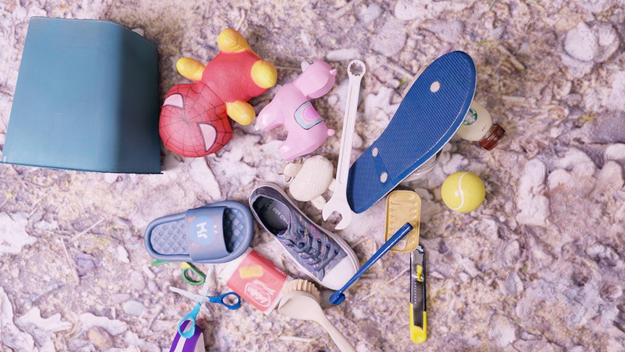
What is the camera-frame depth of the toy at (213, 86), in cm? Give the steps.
Edges: (253, 51), (164, 145)
Physical size across the line of sight ≈ 20.9 cm
Size in pixels = √((253 − 164)² + (145 − 51)²) = 129 px
Focal length ≈ 450 px
Distance = focal length × physical size / size in pixels = 450 × 20.9 / 129 = 72.9 cm
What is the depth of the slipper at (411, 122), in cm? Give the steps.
Edges: (471, 58), (355, 212)
Physical size across the line of sight ≈ 28.4 cm
Size in pixels = √((471 − 355)² + (212 − 58)²) = 193 px
Distance = focal length × physical size / size in pixels = 450 × 28.4 / 193 = 66.2 cm
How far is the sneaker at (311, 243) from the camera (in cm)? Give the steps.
Edges: (250, 195), (351, 278)
Physical size across the line of sight ≈ 21.5 cm
Size in pixels = √((351 − 250)² + (278 − 195)²) = 131 px
Distance = focal length × physical size / size in pixels = 450 × 21.5 / 131 = 73.9 cm
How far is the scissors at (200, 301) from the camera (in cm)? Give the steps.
Edges: (178, 333), (239, 296)
Physical size across the line of sight ≈ 12.4 cm
Size in pixels = √((239 − 178)² + (333 − 296)²) = 71 px
Distance = focal length × physical size / size in pixels = 450 × 12.4 / 71 = 78.6 cm
